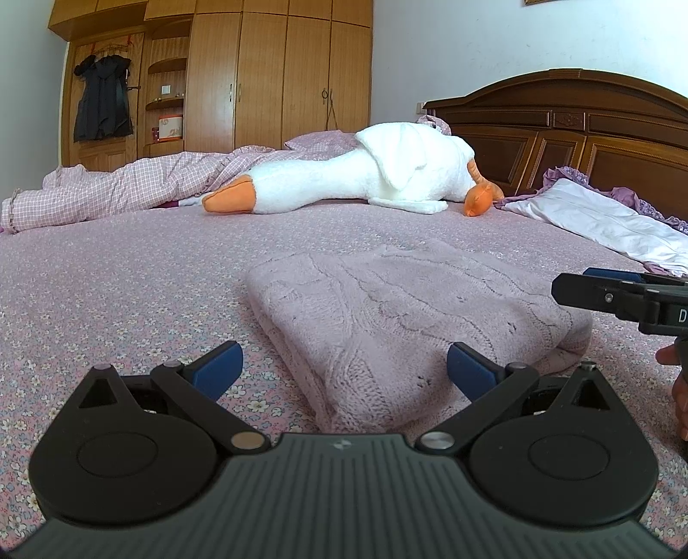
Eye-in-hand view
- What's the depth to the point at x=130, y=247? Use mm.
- 441 millimetres.
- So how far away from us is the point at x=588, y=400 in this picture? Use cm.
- 7.1 centimetres.
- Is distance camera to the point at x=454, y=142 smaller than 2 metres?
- Yes.
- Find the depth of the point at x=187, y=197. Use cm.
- 83.9 centimetres.
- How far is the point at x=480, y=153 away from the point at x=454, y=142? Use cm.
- 63.1 centimetres.
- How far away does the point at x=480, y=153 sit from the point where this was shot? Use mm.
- 1472 millimetres.
